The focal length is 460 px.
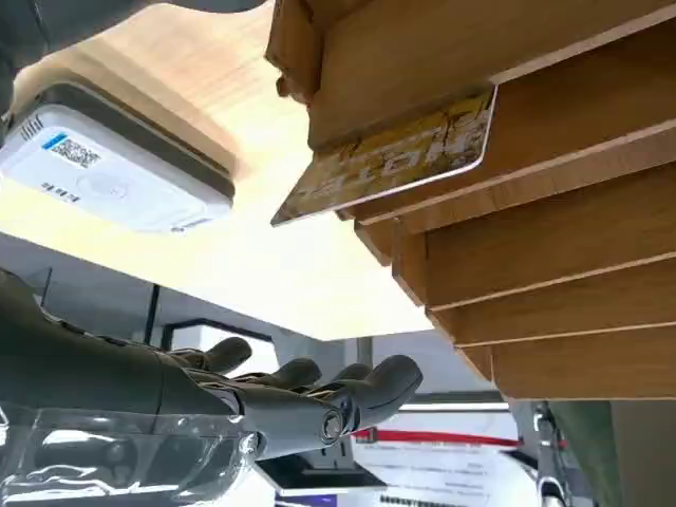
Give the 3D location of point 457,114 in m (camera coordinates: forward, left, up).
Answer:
(0.108, -0.028, 0.032)

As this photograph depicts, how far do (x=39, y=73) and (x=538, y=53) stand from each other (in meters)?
0.227

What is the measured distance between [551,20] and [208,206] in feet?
0.724

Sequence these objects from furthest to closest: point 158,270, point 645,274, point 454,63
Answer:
point 158,270 > point 645,274 > point 454,63

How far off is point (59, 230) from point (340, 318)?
14.21 inches

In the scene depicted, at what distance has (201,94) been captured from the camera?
230mm

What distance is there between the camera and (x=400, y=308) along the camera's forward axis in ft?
1.876

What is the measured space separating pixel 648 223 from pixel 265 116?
0.180m

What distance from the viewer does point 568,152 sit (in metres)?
0.120

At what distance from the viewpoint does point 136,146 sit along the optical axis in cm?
23.5

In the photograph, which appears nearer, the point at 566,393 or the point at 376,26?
the point at 376,26

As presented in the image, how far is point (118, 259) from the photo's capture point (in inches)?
17.32

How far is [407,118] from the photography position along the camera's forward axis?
4.75 inches

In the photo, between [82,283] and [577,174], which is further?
[82,283]

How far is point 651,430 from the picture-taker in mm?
255

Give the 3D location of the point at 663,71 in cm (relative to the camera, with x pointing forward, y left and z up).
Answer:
(11.3, -7.7, 4.3)

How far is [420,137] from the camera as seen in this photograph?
10.9 cm

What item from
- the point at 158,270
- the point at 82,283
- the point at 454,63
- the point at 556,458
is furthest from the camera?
the point at 82,283

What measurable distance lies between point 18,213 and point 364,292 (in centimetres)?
34.2

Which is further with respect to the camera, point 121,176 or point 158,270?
point 158,270

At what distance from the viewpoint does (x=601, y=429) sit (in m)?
0.717

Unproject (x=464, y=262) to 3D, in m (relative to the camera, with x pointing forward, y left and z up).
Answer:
(0.180, -0.048, -0.004)

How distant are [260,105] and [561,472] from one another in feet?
7.388
